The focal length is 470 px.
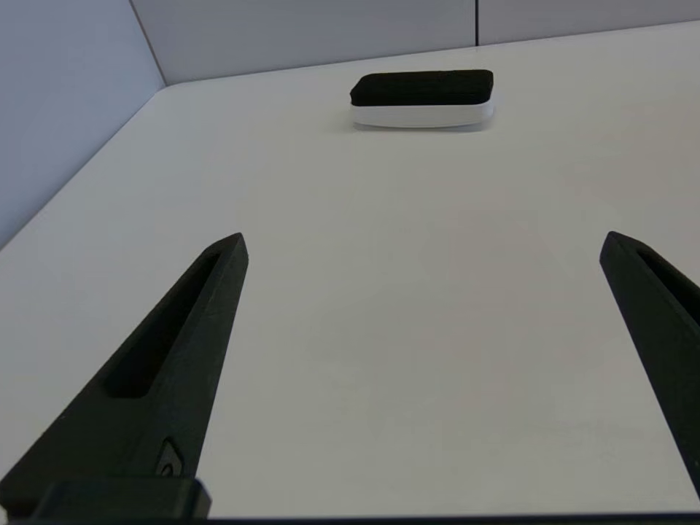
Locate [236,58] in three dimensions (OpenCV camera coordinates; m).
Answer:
(-0.141, -0.258, 0.612)

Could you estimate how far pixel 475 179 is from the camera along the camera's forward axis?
1.147 ft

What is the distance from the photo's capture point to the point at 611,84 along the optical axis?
1.425 ft

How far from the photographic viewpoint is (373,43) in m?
0.58

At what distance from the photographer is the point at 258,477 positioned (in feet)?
0.67

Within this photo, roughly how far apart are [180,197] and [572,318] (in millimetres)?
318

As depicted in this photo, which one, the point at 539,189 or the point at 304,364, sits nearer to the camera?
the point at 304,364

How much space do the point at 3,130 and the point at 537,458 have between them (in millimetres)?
460

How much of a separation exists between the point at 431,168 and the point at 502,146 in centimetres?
6.4

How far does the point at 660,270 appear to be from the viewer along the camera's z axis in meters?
0.10

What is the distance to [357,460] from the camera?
202 millimetres

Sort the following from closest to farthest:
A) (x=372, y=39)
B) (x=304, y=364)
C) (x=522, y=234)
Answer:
(x=304, y=364), (x=522, y=234), (x=372, y=39)

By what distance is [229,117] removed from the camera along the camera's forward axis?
52.4 cm

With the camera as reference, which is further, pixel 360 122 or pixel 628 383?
pixel 360 122

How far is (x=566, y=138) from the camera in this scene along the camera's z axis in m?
0.37

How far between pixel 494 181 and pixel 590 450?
0.695ft

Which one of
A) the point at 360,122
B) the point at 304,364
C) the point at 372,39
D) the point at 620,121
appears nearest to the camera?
the point at 304,364

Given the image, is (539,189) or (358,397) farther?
(539,189)

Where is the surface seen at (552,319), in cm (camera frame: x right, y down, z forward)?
(10.6, 3.0, 23.7)

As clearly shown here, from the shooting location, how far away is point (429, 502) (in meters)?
0.18

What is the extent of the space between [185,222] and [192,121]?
0.20m

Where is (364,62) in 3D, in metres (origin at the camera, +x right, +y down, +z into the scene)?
(0.019, -0.250, 0.591)

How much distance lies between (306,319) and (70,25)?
41.9 centimetres
